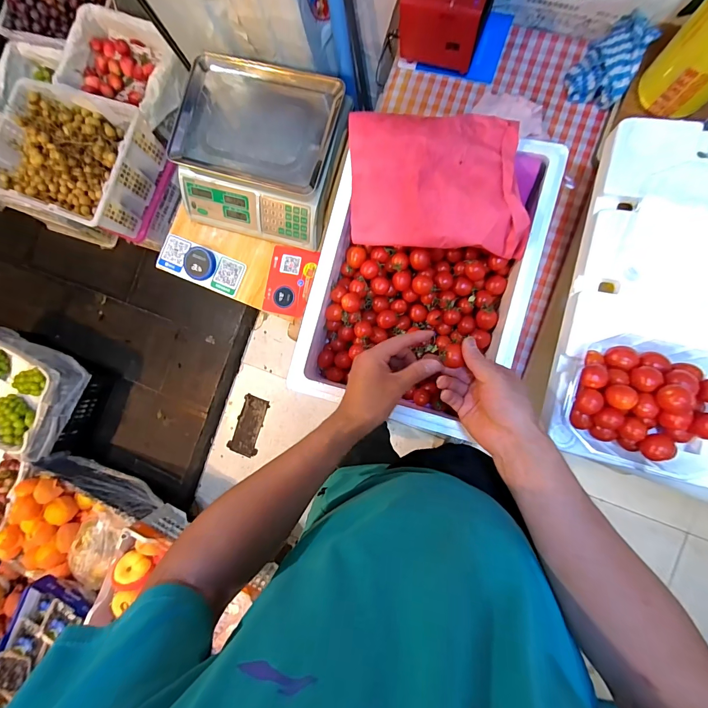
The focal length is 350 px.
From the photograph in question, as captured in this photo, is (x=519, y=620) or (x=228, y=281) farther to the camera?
(x=228, y=281)

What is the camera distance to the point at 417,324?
56.1 centimetres

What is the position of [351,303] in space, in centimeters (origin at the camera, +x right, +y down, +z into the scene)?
(-0.4, -7.5, 52.6)

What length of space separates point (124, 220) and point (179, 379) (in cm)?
70.8

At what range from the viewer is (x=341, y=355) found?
1.844 feet

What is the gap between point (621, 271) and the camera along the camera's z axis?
0.44 meters

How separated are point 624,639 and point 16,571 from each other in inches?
75.63

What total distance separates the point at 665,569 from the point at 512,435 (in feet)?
5.02

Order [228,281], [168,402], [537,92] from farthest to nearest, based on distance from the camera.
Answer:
[168,402] > [228,281] > [537,92]

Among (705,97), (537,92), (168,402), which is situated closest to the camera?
(705,97)

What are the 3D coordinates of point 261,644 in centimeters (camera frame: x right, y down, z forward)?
(-5.9, 18.1, 22.2)

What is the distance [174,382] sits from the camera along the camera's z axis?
5.019ft

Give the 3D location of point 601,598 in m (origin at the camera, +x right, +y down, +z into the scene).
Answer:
(0.213, 0.211, 0.315)

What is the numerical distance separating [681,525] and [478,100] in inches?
61.33

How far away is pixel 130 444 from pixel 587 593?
1.69m

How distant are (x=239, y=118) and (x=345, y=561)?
0.89m

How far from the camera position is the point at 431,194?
0.48 meters

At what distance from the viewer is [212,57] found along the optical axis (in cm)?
73.6

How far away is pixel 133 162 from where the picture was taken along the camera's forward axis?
3.334 ft

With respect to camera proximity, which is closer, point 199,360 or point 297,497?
point 297,497

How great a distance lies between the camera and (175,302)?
151.8cm

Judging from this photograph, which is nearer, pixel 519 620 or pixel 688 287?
pixel 519 620

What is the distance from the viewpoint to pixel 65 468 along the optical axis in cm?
137.6
